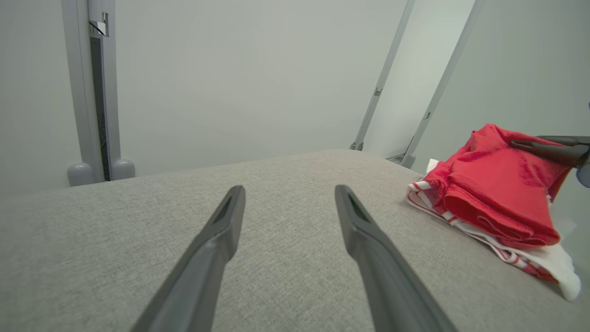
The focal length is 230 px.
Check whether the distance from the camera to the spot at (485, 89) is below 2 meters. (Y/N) Y
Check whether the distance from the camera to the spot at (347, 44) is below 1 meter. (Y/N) Y
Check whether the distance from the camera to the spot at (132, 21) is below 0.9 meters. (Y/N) Y
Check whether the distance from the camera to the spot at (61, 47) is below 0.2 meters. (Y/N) N
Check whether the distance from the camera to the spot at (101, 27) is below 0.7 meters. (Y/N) Y
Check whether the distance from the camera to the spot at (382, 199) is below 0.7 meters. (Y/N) Y
